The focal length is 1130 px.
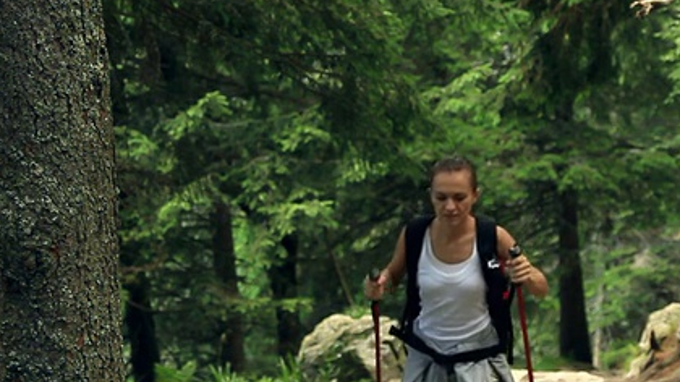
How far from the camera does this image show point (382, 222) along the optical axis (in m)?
18.9

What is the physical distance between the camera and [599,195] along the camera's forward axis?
57.0 feet

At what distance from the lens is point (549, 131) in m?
17.6

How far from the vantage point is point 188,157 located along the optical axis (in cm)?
1447

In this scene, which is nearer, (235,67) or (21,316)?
(21,316)

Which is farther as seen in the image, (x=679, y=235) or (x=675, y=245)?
(x=679, y=235)

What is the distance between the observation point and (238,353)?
759 inches

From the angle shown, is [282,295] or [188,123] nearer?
[188,123]

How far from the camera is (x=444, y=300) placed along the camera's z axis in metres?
5.77

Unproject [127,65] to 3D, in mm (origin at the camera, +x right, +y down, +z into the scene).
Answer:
(-2145, -1264, 11376)

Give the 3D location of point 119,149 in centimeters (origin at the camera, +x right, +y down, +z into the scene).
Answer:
(-240, -45, 1226)

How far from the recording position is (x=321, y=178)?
17.2 m

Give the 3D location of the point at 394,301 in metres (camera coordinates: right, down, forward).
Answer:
(0.97, 1.98, 20.02)

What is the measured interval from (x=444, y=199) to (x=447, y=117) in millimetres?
12139

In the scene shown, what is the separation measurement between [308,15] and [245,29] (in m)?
0.47

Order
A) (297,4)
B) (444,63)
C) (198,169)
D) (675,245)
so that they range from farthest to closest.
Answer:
(675,245), (444,63), (198,169), (297,4)

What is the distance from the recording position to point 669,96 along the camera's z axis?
1751cm

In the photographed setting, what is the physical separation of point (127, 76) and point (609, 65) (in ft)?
19.7

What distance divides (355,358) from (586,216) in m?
7.69

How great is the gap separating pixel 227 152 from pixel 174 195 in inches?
212

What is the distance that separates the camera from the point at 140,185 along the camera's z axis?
919 cm

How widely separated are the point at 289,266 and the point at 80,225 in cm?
1592

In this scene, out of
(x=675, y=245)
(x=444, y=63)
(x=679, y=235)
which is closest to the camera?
(x=444, y=63)
